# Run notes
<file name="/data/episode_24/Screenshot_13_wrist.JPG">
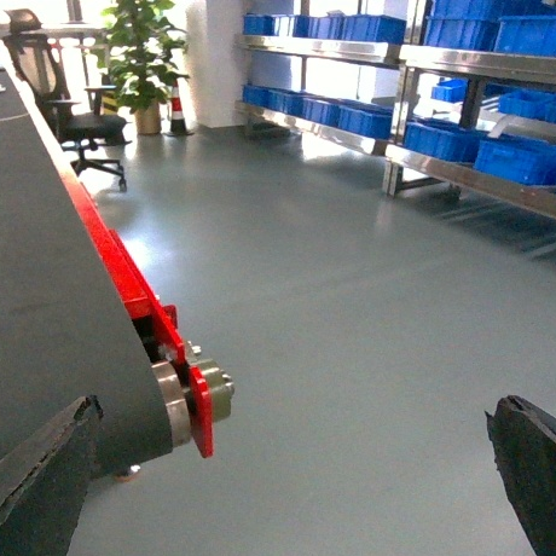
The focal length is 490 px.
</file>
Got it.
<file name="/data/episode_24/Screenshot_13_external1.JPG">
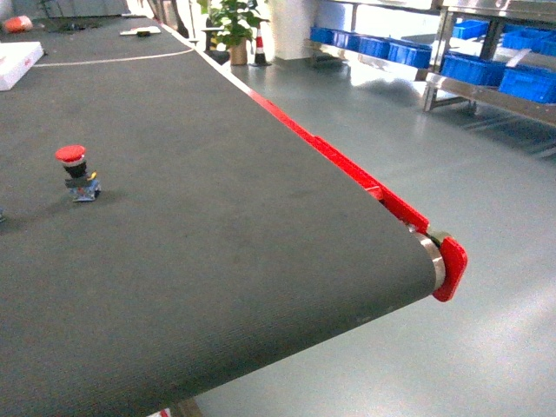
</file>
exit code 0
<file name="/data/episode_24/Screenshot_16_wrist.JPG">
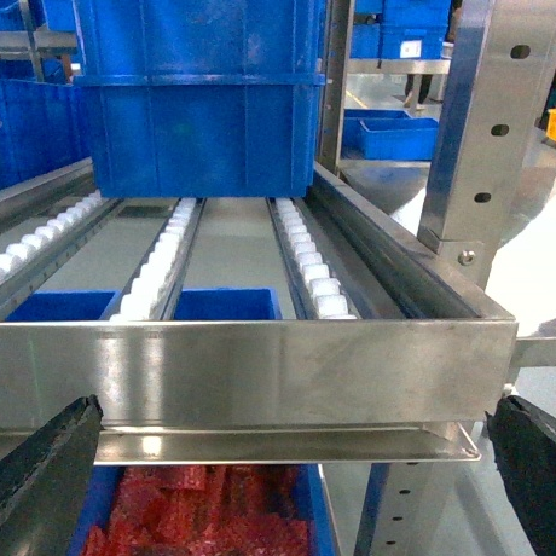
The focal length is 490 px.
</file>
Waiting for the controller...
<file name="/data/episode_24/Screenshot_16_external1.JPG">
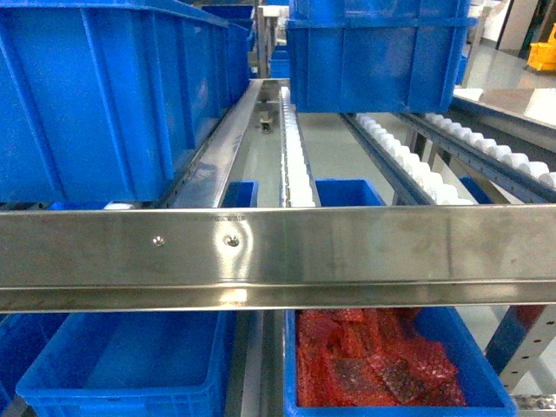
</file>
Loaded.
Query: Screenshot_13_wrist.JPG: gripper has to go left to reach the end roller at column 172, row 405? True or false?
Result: true
